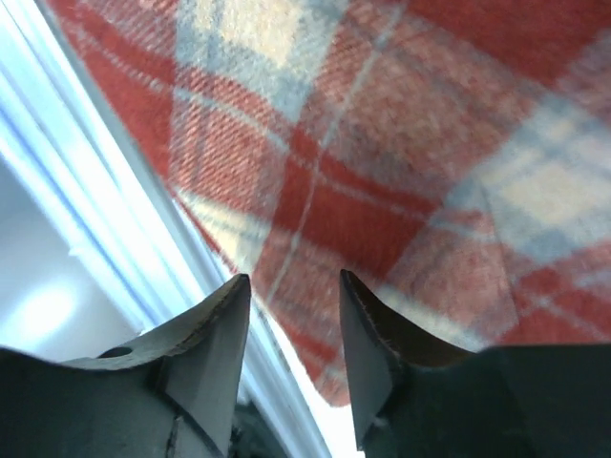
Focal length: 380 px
depth to the surface at (x=495, y=429): 3.2 cm.
the surface at (x=478, y=218) → the surface at (x=377, y=20) length: 6.7 cm.
estimated 3D distance, the surface at (x=333, y=25) to the surface at (x=333, y=159): 4.2 cm.
farther item, the surface at (x=333, y=159) vs the surface at (x=365, y=327): The surface at (x=333, y=159).
which farther the surface at (x=605, y=399) or the surface at (x=478, y=218): The surface at (x=478, y=218).
camera depth of the surface at (x=333, y=25): 10.5 cm.
the surface at (x=377, y=20) z-depth: 10.0 cm.
3D distance between the surface at (x=605, y=399) and the surface at (x=495, y=429): 0.9 cm.
